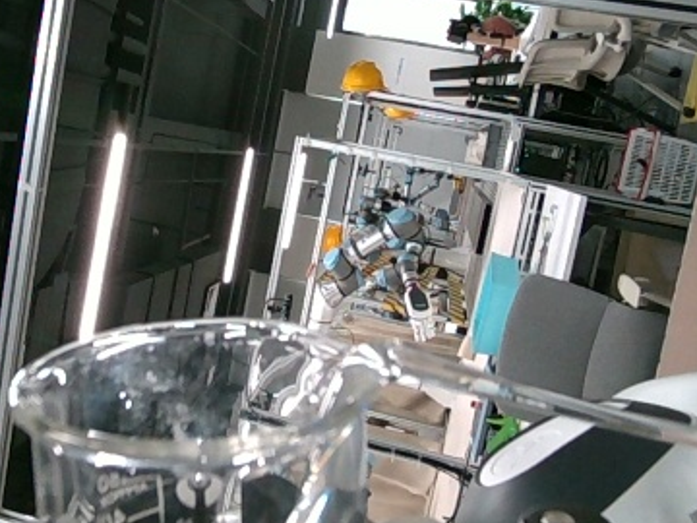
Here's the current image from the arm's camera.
1. Which is closer: pixel (31, 264), pixel (684, 0)?
pixel (684, 0)
2. What's the distance to pixel (45, 419) from the camera position? Report lengths in mm. Just the number.
102
3. In this picture, how far from the camera is pixel (287, 473)? Report lengths in mm. Just the number.
102
4. Camera-to-pixel (618, 314) range? Report lengths in mm. Just the number.
2029
5. Does pixel (256, 401) sit beyond the 200 millimetres mark from the camera? (yes/no)
No.
6. distance from camera to pixel (31, 223)? Report lengths in mm. Just the number.
1339
